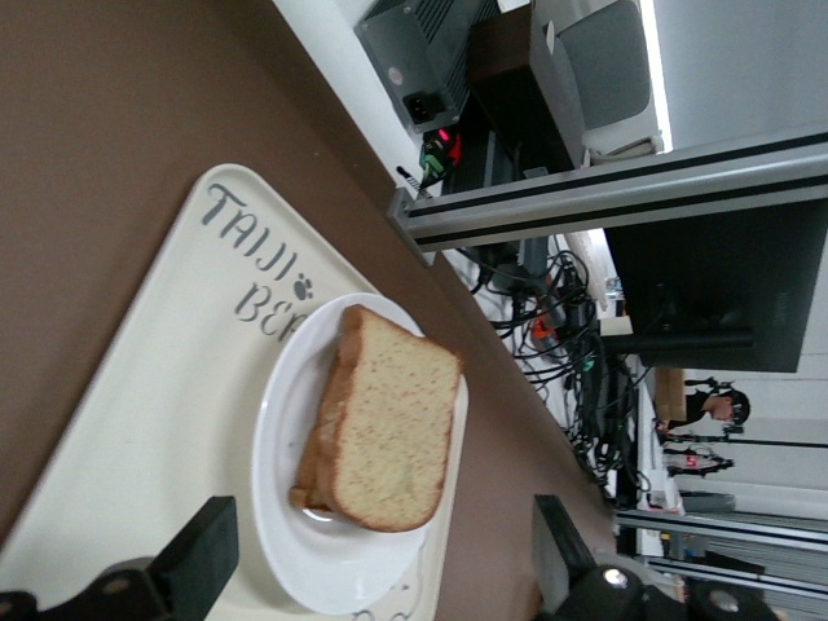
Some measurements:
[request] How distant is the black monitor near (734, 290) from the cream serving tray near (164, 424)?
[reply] 94.8 cm.
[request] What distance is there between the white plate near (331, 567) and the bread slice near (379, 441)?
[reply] 9.5 cm.
